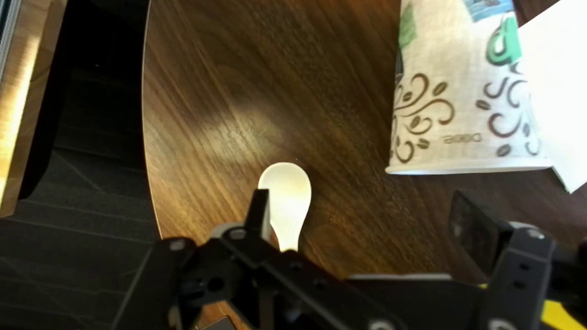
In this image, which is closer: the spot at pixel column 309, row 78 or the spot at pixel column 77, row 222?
the spot at pixel column 309, row 78
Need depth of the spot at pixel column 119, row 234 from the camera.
51.1 inches
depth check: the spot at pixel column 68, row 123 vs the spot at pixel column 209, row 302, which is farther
the spot at pixel column 68, row 123
